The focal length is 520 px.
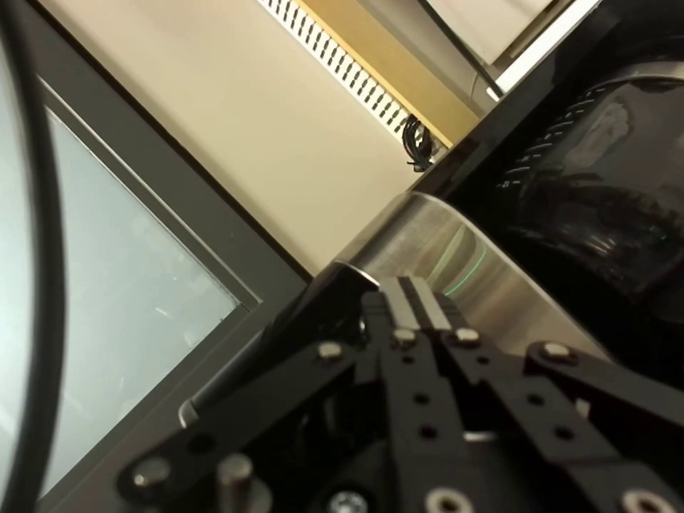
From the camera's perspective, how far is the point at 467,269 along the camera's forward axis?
0.21 meters

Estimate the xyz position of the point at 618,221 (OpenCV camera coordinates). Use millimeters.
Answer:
(133, -17, 262)

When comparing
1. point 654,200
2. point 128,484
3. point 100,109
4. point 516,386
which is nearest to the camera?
point 128,484

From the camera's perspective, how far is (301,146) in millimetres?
631

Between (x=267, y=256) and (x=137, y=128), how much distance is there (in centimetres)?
20.9

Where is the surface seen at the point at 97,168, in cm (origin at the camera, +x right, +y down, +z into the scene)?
(-29.4, -10.6, 61.2)

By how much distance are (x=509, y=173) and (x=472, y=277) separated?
104 millimetres

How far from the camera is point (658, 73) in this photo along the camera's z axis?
0.28 meters

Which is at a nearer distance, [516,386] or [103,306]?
[516,386]

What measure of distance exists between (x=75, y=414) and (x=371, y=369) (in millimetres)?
546

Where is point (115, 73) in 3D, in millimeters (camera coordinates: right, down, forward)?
(-264, -213, 593)

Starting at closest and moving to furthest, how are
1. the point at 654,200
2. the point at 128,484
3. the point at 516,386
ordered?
the point at 128,484, the point at 516,386, the point at 654,200

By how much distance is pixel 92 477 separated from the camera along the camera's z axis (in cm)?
50.7

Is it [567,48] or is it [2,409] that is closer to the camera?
[567,48]

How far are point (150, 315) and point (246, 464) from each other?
0.55 m

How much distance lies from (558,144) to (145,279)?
18.90 inches

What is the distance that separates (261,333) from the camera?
0.699 ft

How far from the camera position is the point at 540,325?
209mm

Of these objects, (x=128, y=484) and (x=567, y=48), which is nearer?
(x=128, y=484)

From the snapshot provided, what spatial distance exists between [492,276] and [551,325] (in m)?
0.03

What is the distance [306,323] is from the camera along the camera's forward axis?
0.21m

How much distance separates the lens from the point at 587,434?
9.1cm

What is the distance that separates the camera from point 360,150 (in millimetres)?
649
